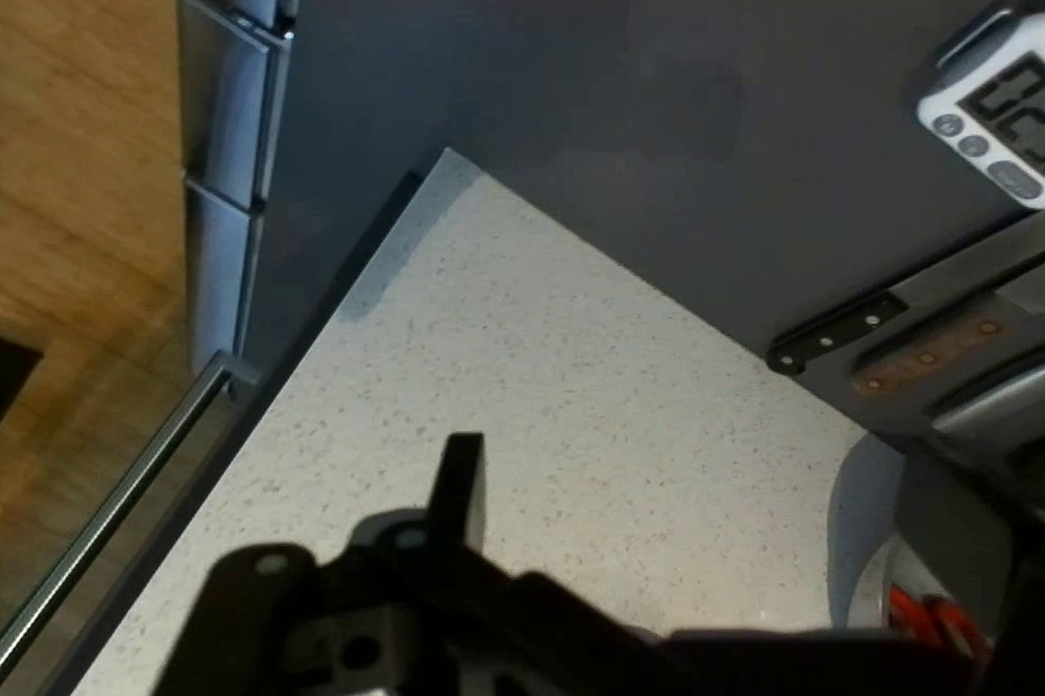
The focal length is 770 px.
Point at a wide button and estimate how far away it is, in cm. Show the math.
Location: (1014, 180)
Endpoints: (994, 163), (1036, 197)
Size in the image = √((1036 - 994)² + (197 - 163)²) = 54 px
True size ≈ 2.4 cm
Depth = focal length × true size / size in the image = 770 × 2.4 / 54 = 34.2 cm
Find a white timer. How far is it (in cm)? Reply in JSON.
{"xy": [1037, 108], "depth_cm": 30.9}
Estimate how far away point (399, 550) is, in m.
0.112
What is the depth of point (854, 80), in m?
0.355
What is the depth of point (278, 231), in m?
0.705
